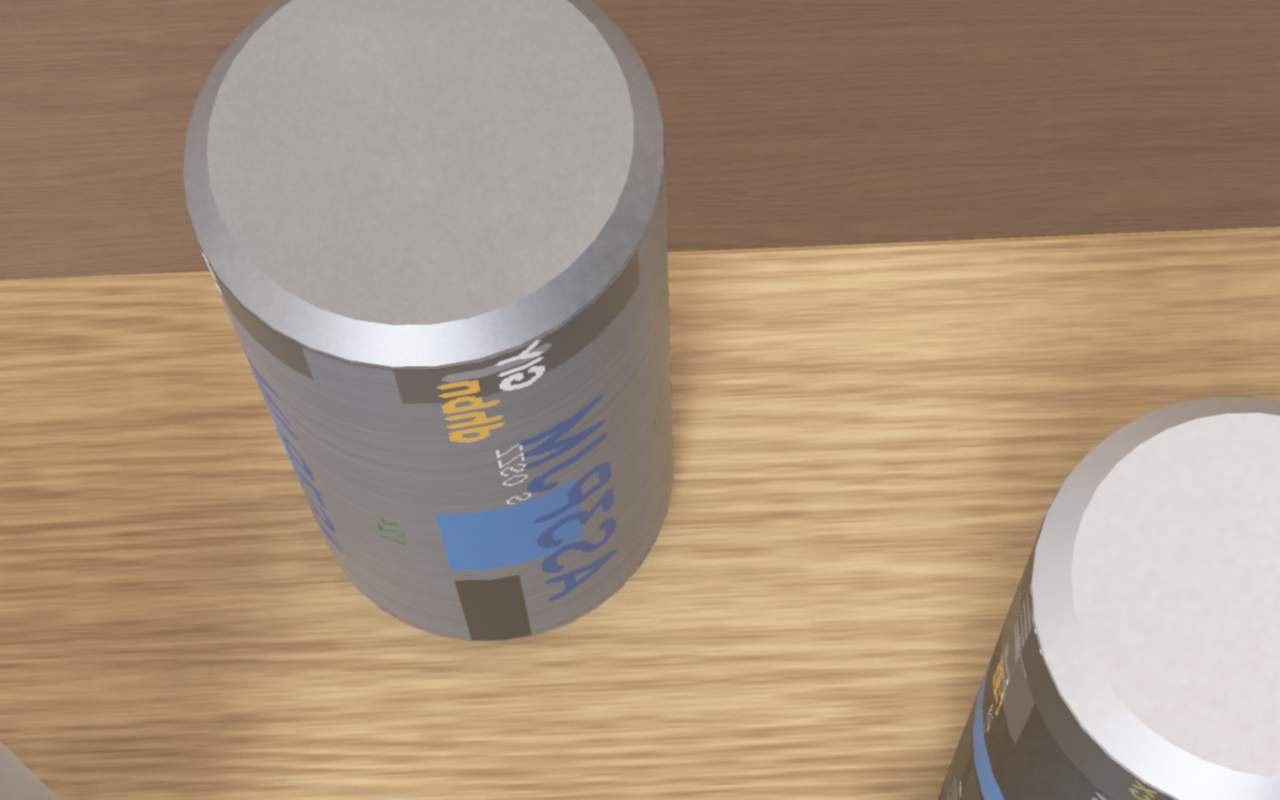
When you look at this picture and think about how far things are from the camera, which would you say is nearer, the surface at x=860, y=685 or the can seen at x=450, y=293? can seen at x=450, y=293
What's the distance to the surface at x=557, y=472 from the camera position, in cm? 33.8
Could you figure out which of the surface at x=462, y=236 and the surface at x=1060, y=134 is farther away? surface at x=1060, y=134
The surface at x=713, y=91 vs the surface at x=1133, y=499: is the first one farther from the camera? yep
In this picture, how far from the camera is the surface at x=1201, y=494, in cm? 26.7
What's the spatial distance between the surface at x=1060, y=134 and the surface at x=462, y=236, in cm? 93.1
